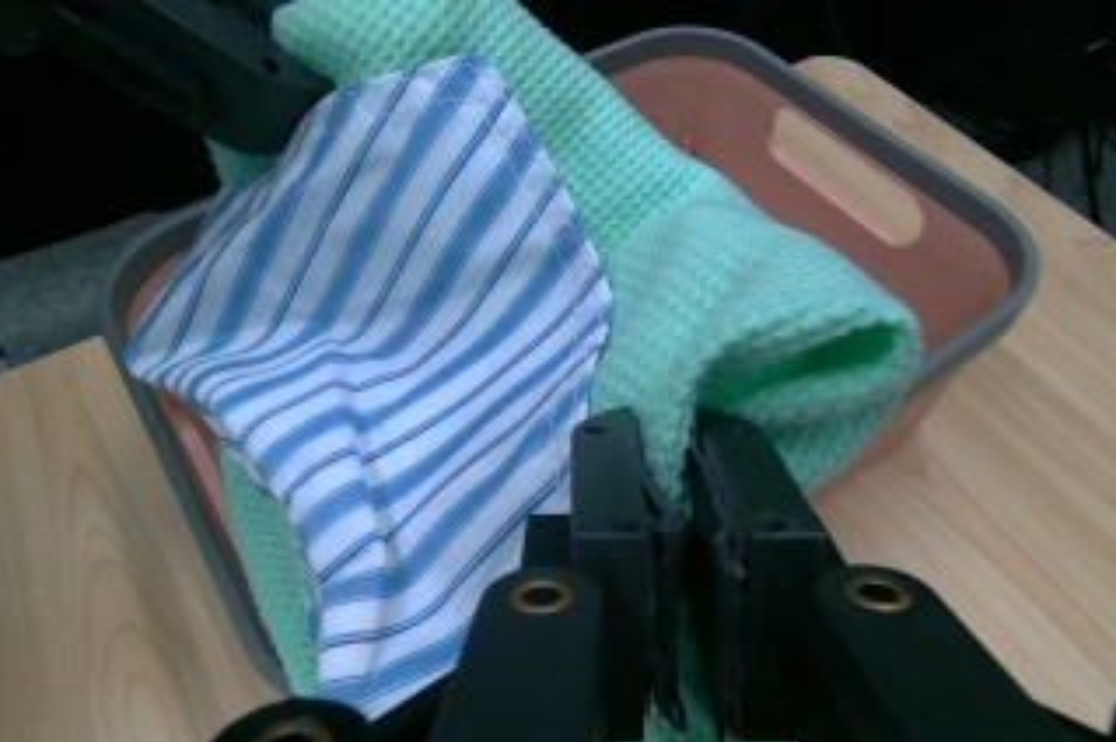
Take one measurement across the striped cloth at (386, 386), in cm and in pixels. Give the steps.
Actual size: about 6.8 cm
Edge pixels: (249, 468), (595, 263)
Apparent size = sqrt((595 - 249)^2 + (468 - 263)^2) = 402 px
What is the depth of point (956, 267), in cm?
27.6
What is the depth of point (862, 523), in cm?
29.1
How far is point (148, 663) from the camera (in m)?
0.26
